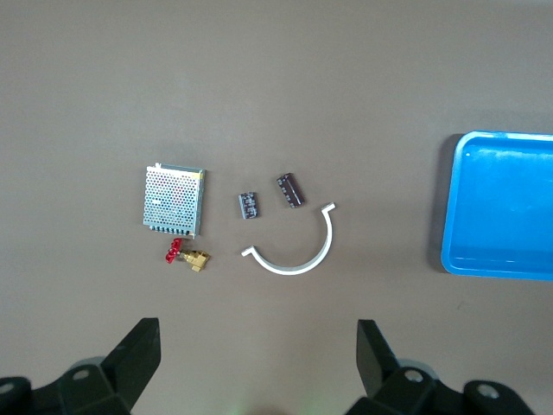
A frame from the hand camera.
> From this vantage point, how far off is pixel (135, 35)? Reply in plain English.
Close to 0.609 m.
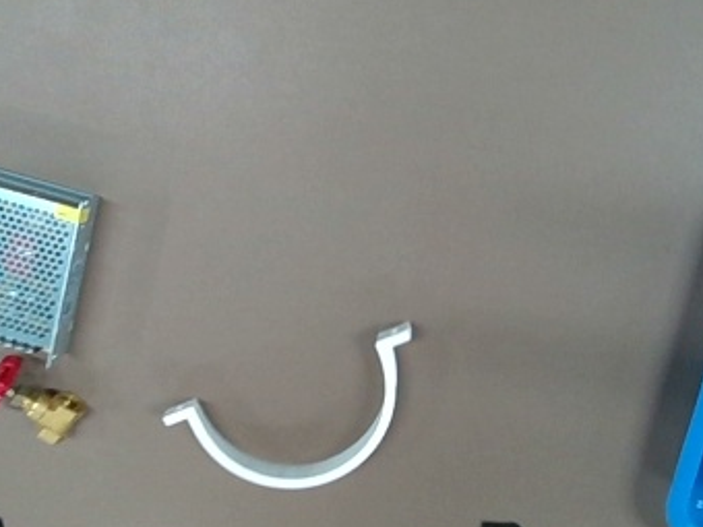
> From this vantage point, how far off is pixel (36, 333)? Reply in plain English.
Close to 0.577 m.
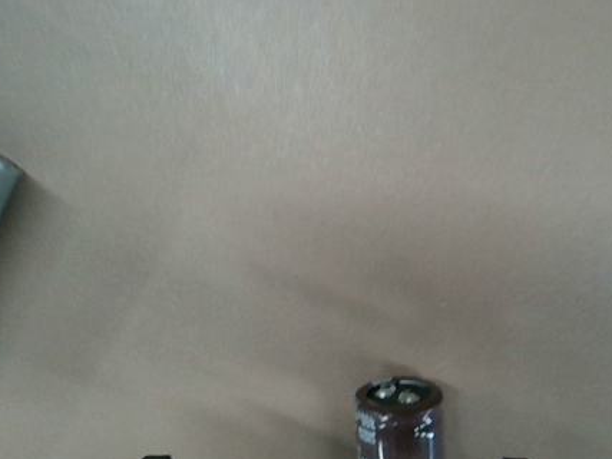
> From this vantage point, how far off is pixel (389, 287)? Reply in plain English.
Close to 0.188 m.
